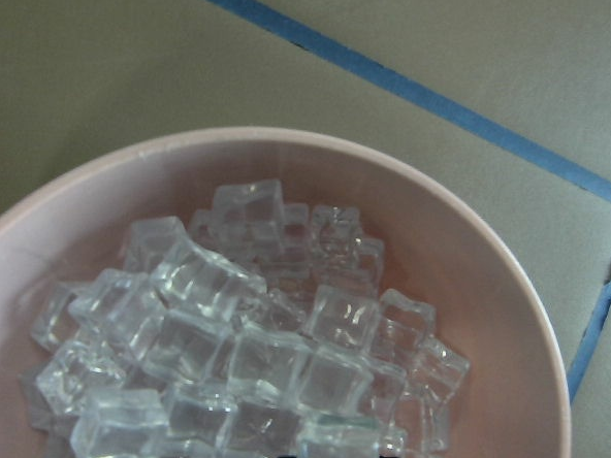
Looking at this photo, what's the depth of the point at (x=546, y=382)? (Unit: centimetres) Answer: 15.7 centimetres.
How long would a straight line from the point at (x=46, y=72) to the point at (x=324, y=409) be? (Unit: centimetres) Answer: 18.3 centimetres or so.
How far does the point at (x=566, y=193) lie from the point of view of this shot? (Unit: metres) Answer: Approximately 0.261 metres.
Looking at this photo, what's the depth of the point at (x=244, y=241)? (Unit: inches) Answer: 7.0 inches or so.
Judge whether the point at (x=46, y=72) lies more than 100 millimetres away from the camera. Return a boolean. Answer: True
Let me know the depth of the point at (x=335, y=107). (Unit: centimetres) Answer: It's about 23.2 centimetres away.
